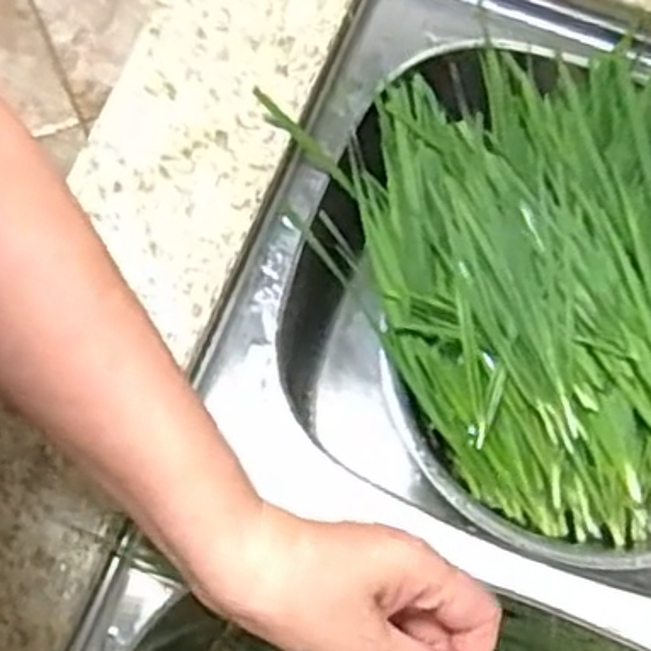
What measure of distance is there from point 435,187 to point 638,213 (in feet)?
0.41

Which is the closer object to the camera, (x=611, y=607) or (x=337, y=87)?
(x=611, y=607)

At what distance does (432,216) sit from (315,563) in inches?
11.67

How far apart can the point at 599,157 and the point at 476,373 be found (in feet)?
0.52

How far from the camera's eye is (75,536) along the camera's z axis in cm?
49.6

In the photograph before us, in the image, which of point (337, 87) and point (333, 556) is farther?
point (337, 87)

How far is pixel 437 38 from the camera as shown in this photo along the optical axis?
639mm

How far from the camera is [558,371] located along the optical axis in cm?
61.1

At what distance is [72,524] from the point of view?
0.50m

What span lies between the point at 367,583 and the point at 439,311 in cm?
25.3

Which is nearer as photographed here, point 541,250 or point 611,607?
point 611,607

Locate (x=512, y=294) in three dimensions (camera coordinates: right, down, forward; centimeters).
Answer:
(11.3, -1.8, 62.9)

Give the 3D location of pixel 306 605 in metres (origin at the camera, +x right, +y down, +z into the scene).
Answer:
(-0.007, 0.107, 0.388)

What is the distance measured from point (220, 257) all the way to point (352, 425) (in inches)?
8.82

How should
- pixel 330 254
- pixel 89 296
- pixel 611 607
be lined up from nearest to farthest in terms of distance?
pixel 89 296, pixel 611 607, pixel 330 254

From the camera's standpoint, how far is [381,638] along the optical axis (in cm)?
39.8

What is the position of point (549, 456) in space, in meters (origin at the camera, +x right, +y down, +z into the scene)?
(0.132, 0.078, 0.612)

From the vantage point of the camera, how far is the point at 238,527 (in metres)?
0.39

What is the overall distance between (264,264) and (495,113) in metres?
0.18

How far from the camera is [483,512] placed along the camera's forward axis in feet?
1.97

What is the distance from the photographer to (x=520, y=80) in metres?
0.64

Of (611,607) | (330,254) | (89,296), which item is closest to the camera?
(89,296)

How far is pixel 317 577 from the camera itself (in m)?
0.39
